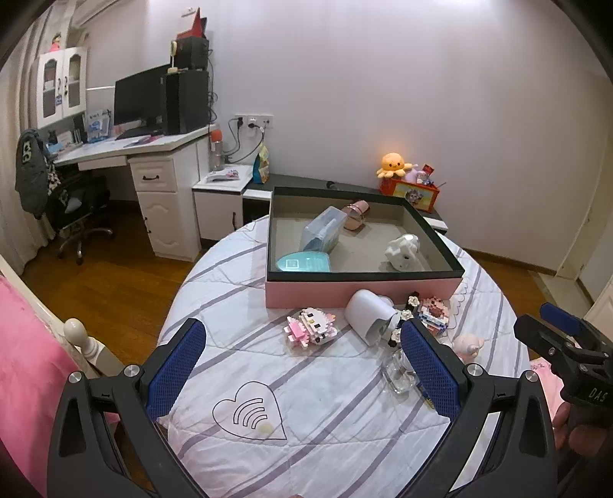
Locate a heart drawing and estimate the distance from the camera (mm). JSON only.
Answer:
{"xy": [251, 415], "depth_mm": 176}

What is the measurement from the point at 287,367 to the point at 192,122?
1.355m

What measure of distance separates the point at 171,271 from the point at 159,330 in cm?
42.1

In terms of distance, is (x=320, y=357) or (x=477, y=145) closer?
(x=320, y=357)

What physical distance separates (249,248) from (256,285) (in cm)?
8.2

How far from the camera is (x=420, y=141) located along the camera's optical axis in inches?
49.14

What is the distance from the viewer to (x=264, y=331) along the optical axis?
255 millimetres

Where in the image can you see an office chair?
[76, 206]

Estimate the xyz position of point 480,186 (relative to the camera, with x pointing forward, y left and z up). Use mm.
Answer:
(1330, -1334, 486)

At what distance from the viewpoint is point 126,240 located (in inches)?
56.23

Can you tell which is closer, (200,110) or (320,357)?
(320,357)

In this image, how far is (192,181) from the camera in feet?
3.874

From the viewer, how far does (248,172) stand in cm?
135.9

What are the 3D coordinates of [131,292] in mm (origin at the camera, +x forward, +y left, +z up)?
(1088, 973, -235)

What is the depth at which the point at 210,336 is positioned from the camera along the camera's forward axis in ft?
0.783

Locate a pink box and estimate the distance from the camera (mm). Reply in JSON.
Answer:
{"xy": [306, 294], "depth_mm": 276}

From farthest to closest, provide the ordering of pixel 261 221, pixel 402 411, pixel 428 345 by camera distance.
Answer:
pixel 261 221 > pixel 402 411 > pixel 428 345

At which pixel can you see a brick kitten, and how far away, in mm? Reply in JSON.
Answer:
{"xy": [311, 325], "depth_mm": 243}

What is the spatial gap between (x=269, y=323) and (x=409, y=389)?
0.582 feet

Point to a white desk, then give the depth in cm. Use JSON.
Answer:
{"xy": [154, 152], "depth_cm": 92.5}

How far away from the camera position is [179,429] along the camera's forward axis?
156 millimetres

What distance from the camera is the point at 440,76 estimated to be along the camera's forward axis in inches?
37.49
